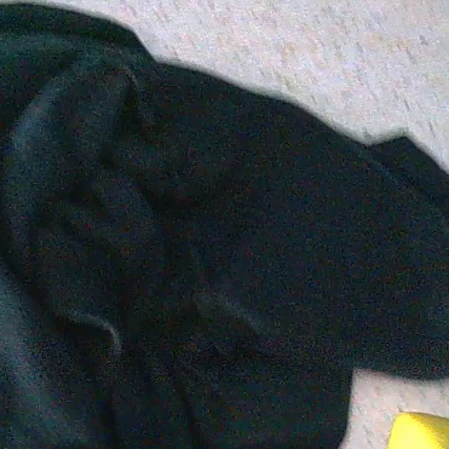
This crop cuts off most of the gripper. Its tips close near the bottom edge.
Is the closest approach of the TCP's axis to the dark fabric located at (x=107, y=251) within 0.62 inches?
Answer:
No
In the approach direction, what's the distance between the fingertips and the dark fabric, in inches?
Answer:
3.4
